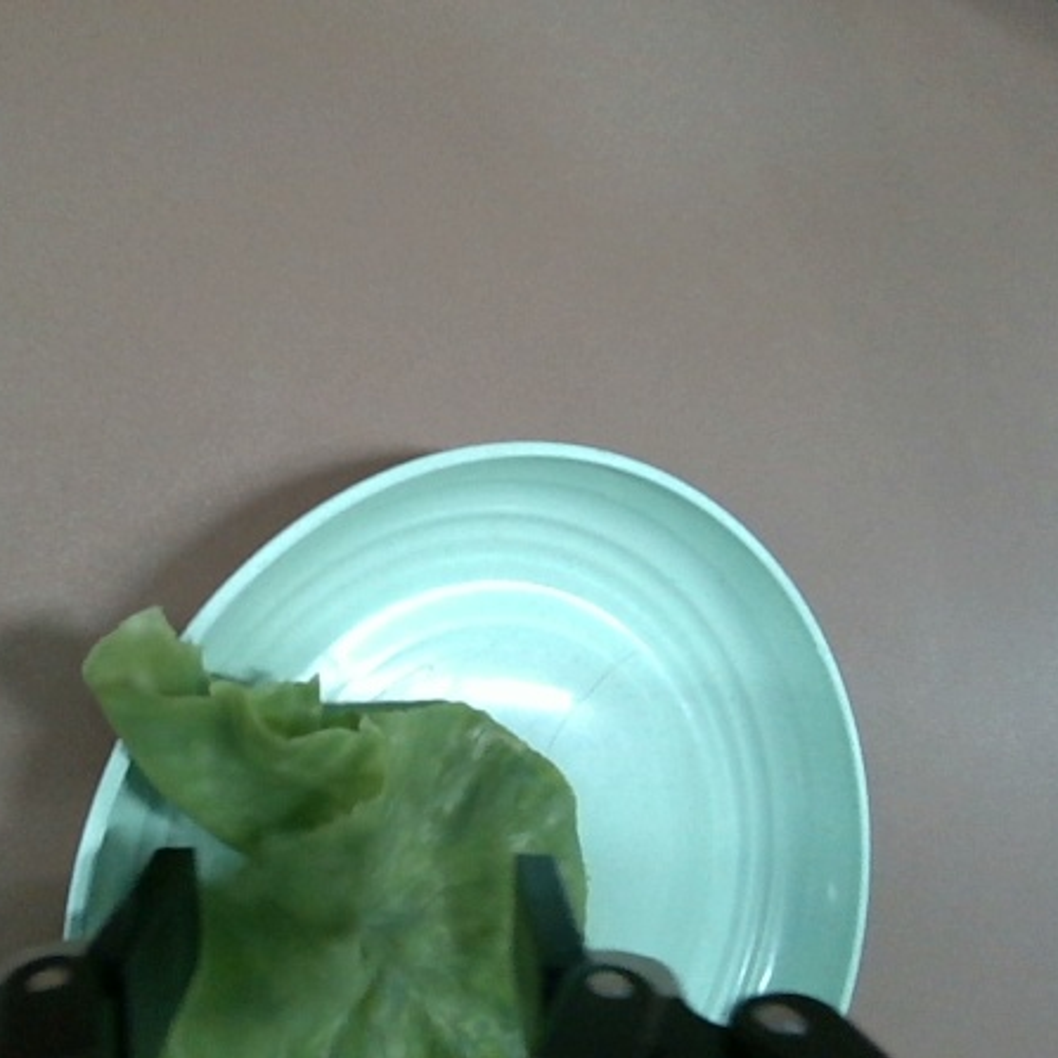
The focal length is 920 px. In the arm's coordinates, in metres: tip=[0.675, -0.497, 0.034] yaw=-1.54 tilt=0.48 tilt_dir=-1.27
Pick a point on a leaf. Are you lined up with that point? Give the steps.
Leaf: at (358, 876)
Spot straight below the gripper: (348, 920)
Gap right in the image: about 0.002 m
Gap up in the image: about 0.008 m
Image right, in the arm's axes = (cos(yaw), sin(yaw)) = (cos(-1.54), sin(-1.54)) = (0.031, -1.000)
Image up, in the arm's axes = (-sin(yaw), cos(yaw)) = (1.000, 0.031)
Move = gap right * image right + gap up * image up = 0.002 * (0.031, -1.000) + 0.008 * (1.000, 0.031) = (0.008, -0.002) m
Goal = tip + move = (0.675, -0.497) + (0.008, -0.002) = (0.683, -0.499) m
Distance to move = sqrt(0.008^2 + (-0.002)^2) = 0.008 m
Lined up (within 0.02 m)? 0.008 < 0.02, so yes
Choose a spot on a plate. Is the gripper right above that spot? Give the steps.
Plate: at (689, 687)
Spot straight below the gripper: (348, 920)
Gap right in the image: about 0.100 m
Gap up in the image: about 0.035 m
Image right, in the arm's axes = (cos(yaw), sin(yaw)) = (cos(-1.54), sin(-1.54)) = (0.031, -1.000)
Image up, in the arm's axes = (-sin(yaw), cos(yaw)) = (1.000, 0.031)
Move = gap right * image right + gap up * image up = 0.100 * (0.031, -1.000) + 0.035 * (1.000, 0.031) = (0.038, -0.099) m
Goal = tip + move = (0.675, -0.497) + (0.038, -0.099) = (0.713, -0.596) m
Distance to move = sqrt(0.038^2 + (-0.099)^2) = 0.106 m
Lined up (within 0.02 m)? 0.106 >= 0.02, so no
